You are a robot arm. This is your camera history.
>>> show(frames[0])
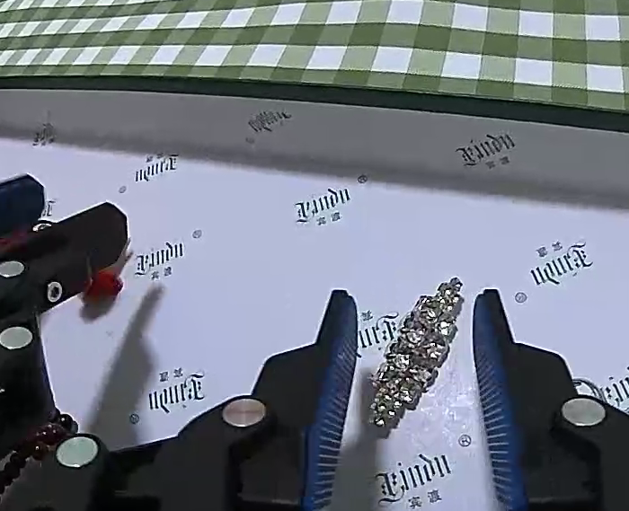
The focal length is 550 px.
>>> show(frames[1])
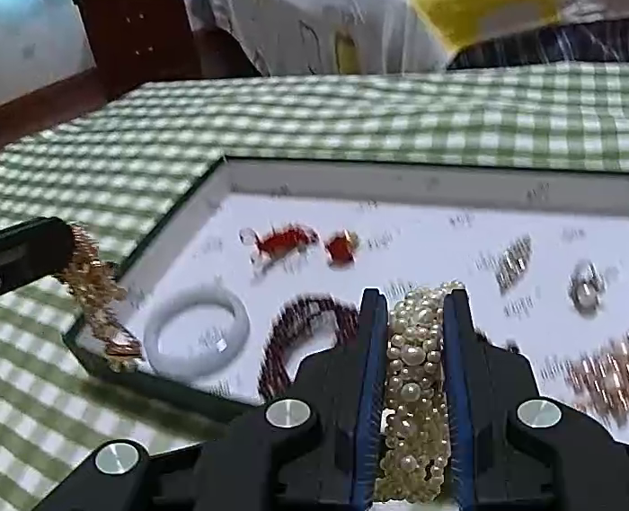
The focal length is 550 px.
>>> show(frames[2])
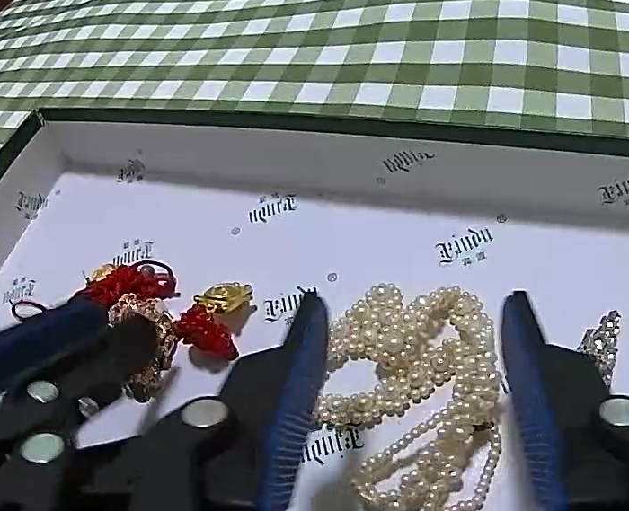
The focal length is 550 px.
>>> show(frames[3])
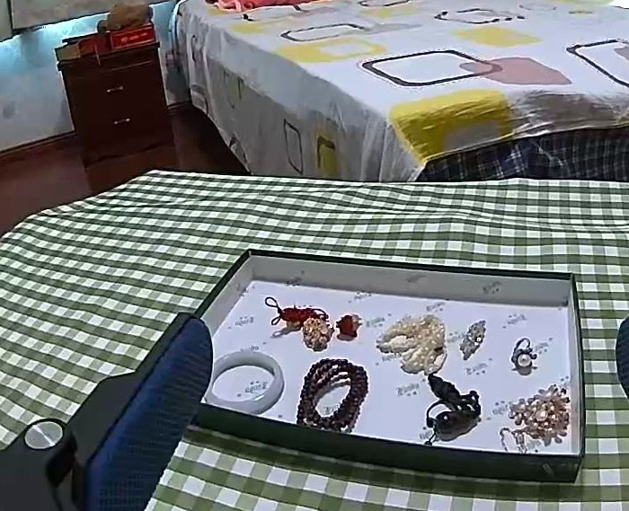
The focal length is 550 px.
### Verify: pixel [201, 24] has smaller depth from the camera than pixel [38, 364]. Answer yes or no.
no

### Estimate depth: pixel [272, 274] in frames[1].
That's 37.1 centimetres.

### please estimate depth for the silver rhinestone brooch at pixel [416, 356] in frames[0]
About 14.5 centimetres.

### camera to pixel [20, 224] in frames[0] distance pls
It's 16.8 centimetres away.

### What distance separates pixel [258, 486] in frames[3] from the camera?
37.5 centimetres or so.

